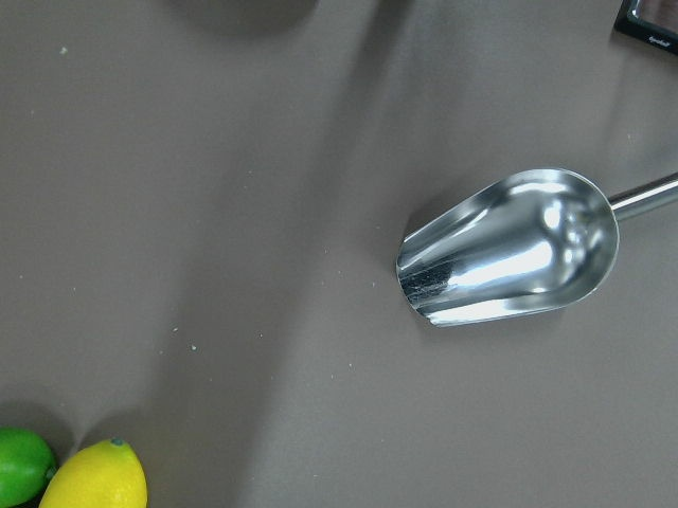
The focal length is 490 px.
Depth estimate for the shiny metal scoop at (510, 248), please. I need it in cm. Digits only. 35.0
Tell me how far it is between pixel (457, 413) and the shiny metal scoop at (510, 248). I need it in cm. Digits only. 12.9
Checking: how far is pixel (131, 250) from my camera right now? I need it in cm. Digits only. 36.8
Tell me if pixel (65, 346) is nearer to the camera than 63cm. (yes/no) Yes.
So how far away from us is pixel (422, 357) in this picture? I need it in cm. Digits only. 36.7
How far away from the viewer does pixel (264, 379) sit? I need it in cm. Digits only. 36.6
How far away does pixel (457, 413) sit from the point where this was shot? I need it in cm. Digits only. 36.6
